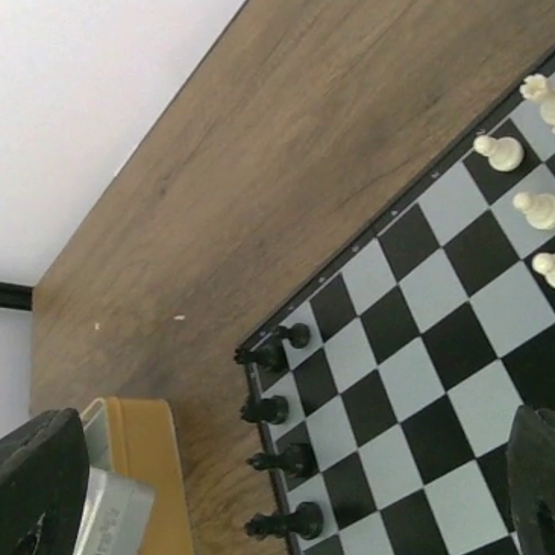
Query: Could you estimate how far the board located at (x=438, y=332) is from the fingertips of the gripper (centimetres)? Number only.
Result: 20.6
Query: What left-right and up-down translation of the end effector aligns it with the tiny black pawn located at (x=305, y=522), leaving depth alone (centimetres)? Number only. Count right and up as positive.
Result: 0.6, -20.2
Query: In the approach direction, what's the distance between the fingertips and the tiny black pawn located at (x=305, y=522) (centimetres)? Number only.
Result: 14.9
